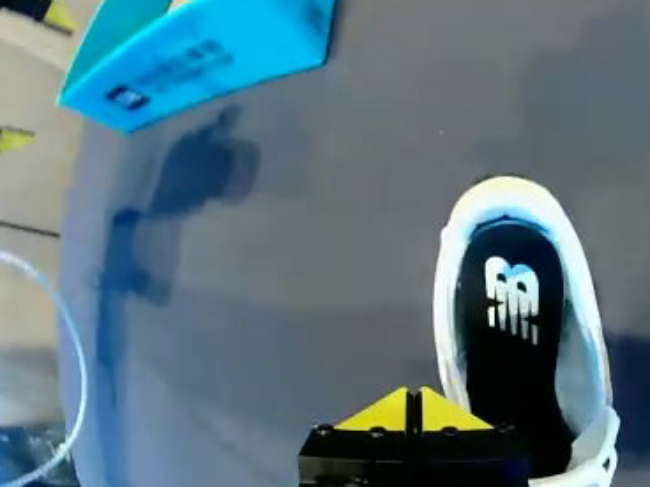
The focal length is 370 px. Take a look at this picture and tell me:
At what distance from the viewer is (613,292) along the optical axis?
0.677ft

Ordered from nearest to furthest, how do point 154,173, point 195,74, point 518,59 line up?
1. point 518,59
2. point 195,74
3. point 154,173

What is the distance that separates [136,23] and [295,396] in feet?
2.036

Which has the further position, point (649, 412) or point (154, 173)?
point (154, 173)

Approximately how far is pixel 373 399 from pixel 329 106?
10.47 inches

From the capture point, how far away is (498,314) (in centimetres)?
18.9

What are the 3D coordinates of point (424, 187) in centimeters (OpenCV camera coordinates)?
(7.8, -4.5, 28.6)

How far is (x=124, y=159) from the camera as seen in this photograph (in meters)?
0.507

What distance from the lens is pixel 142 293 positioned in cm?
43.5

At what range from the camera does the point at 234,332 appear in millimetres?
354

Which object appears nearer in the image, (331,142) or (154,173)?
(331,142)

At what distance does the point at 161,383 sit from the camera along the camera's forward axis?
0.403 meters

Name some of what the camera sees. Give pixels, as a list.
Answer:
- sneaker (589, 412)

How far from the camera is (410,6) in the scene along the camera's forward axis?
0.322 m

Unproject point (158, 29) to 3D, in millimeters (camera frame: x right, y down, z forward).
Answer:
(-173, -200, 289)

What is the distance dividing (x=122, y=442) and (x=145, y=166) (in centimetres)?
39.7

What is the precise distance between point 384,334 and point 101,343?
45.0 cm

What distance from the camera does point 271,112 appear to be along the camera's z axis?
375 mm
